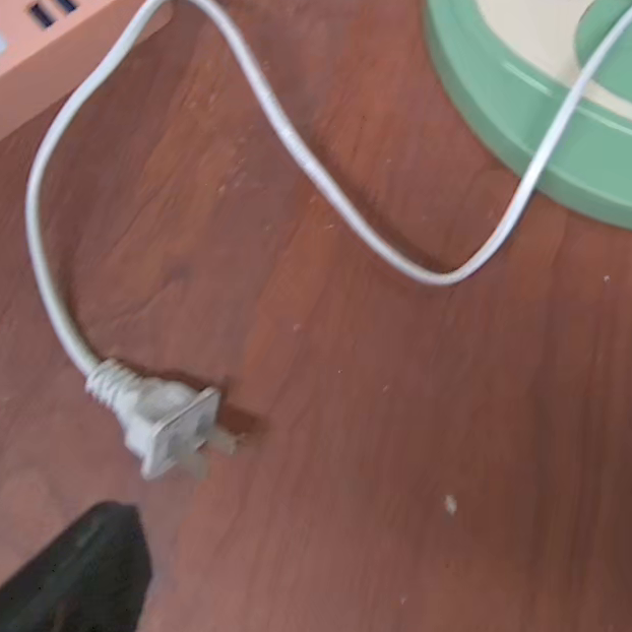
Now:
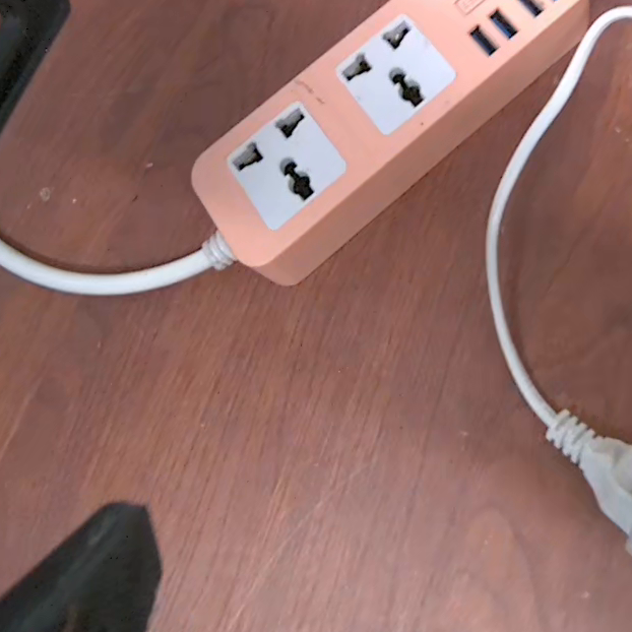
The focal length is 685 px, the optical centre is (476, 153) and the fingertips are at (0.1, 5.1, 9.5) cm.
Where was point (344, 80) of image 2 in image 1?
out of view
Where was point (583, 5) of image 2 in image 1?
out of view
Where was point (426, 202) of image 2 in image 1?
out of view
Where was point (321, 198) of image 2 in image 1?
out of view
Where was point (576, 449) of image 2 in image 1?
[111, 393]
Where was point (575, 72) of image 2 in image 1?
[126, 43]
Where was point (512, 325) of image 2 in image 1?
[61, 285]
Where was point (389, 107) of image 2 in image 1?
out of view
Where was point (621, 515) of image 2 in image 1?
[140, 445]
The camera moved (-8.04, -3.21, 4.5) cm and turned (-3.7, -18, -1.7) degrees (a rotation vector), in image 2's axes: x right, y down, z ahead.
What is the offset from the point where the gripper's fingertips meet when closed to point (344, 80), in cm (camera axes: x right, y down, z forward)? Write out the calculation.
In image 1: out of view, so can't triangulate
Estimated depth ≈ 25.7 cm
Right of the camera ≈ -5.0 cm
Down from the camera ≈ -2.5 cm
From the fingertips = (right, down, depth) - fingertips = (-5.0, -2.5, 25.7) - (0.1, 5.1, 9.5) = (-5.1, -7.6, 16.2) cm
If I closed now, would that point be between the fingertips? no
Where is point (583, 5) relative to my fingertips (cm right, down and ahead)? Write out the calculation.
In image 1: out of view, so can't triangulate
Estimated depth ≈ 26.3 cm
Right of the camera ≈ 4.1 cm
Down from the camera ≈ -5.3 cm
From the fingertips = (right, down, depth) - fingertips = (4.1, -5.3, 26.3) - (0.1, 5.1, 9.5) = (4.0, -10.4, 16.8) cm
If I closed now, would that point be between the fingertips? no
